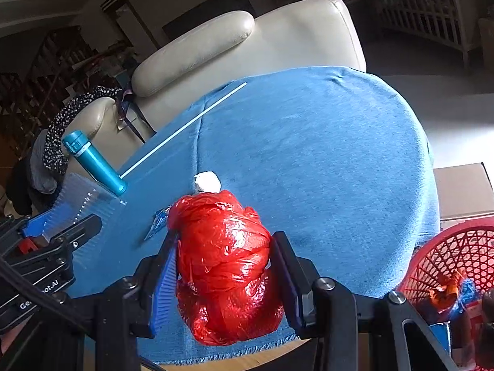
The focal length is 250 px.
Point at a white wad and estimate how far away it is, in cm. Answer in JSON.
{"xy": [206, 182], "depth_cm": 40.2}
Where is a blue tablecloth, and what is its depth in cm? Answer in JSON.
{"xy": [321, 160], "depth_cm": 35.6}
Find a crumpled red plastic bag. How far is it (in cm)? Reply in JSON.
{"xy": [226, 269], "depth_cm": 9.7}
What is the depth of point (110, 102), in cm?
102.2
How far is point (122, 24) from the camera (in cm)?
359.8
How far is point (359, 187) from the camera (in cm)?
28.1
